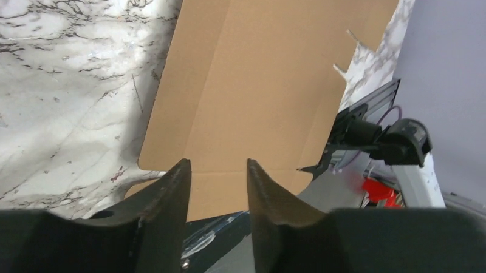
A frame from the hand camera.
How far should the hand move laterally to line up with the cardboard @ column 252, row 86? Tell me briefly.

From here, 32 mm right.

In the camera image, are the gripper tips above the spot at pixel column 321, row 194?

Yes.

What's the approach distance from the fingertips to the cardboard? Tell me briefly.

Something like 145 mm.

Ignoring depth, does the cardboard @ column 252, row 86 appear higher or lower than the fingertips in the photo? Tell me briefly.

The cardboard @ column 252, row 86 is higher in the photo.

